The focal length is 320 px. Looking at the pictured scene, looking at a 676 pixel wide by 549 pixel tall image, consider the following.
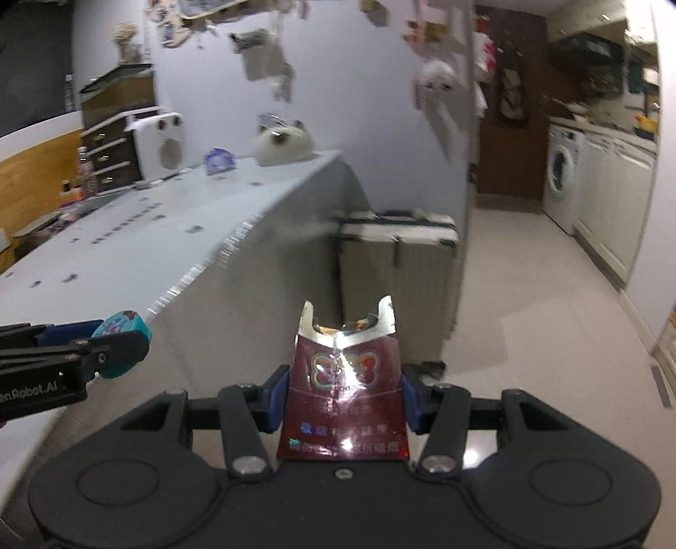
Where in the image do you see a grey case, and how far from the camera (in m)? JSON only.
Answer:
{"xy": [400, 250], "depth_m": 0.886}

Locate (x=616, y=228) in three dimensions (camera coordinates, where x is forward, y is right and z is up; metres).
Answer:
(1.355, 1.623, 0.300)

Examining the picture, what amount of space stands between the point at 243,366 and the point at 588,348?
139.5 centimetres

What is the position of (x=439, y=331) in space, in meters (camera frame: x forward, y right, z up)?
(0.995, 0.325, -0.180)

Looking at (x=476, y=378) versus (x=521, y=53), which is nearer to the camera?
(x=476, y=378)

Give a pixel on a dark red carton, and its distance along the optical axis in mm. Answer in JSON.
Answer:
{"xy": [345, 390], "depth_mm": 121}

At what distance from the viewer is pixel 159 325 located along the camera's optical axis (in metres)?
0.279

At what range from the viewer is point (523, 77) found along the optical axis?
2170 millimetres

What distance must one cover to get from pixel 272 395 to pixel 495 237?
2320 millimetres

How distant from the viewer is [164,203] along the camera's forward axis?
2.194 feet

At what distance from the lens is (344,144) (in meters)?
0.998

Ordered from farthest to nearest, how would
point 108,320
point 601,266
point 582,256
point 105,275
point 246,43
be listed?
point 582,256 > point 601,266 > point 246,43 > point 105,275 > point 108,320

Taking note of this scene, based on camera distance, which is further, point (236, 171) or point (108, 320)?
point (236, 171)

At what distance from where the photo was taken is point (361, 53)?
830mm

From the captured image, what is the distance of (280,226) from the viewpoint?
559 millimetres

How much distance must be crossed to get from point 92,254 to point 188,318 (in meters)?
0.312

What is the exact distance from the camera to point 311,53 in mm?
861

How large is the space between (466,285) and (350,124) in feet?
3.437

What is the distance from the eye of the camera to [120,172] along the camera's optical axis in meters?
0.976
